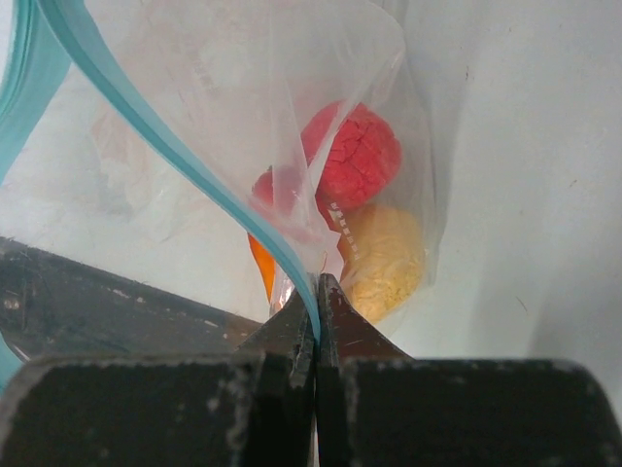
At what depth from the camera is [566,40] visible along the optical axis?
0.885 feet

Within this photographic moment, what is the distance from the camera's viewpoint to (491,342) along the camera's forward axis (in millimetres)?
315

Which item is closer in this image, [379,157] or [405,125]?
[379,157]

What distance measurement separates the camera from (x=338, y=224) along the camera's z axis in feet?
0.932

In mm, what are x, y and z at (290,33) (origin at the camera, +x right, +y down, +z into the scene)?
(-16, -155, 323)

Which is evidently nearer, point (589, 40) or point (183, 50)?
point (589, 40)

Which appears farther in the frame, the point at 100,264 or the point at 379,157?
the point at 100,264

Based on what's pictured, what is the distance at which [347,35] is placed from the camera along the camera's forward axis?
31.0 centimetres

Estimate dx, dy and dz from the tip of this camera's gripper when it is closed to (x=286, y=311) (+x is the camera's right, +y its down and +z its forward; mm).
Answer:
(-9, 2, -44)

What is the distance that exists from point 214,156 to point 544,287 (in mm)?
277

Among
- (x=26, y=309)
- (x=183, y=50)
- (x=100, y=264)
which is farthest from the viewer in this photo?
(x=26, y=309)

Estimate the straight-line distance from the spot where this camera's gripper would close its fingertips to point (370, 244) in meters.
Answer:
0.146

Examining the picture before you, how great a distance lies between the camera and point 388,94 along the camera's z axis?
0.307 meters

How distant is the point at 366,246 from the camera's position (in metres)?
0.289

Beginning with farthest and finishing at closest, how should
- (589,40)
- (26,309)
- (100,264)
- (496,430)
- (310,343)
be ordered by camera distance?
(26,309) → (100,264) → (589,40) → (310,343) → (496,430)

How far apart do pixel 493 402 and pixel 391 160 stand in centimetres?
25.9

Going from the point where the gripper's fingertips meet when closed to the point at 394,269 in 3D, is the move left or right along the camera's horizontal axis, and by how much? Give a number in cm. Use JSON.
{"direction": "right", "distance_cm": 5.6}

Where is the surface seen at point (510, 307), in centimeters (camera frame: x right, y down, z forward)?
(14.9, 5.5, 30.6)

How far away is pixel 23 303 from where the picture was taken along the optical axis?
1.494 feet

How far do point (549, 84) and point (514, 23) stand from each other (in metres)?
0.047

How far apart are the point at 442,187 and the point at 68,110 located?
352 millimetres

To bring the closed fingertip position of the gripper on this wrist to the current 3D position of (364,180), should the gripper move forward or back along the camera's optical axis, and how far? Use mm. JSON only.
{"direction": "forward", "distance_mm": 127}

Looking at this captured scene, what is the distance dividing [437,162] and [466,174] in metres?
0.023

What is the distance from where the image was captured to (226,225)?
0.369 meters

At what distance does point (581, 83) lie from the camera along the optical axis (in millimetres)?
271

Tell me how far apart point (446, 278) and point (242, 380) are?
1.003ft

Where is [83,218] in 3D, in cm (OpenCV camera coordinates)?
(-22.6, -1.5, 41.7)
